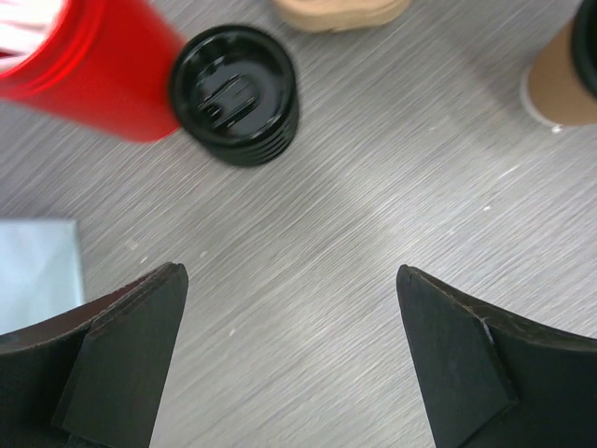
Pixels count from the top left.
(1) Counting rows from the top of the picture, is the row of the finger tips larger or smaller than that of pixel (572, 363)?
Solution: smaller
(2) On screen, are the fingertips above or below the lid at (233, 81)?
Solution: below
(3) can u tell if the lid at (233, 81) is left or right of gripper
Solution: left
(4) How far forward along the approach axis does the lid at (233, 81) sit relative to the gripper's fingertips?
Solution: 16.5 cm
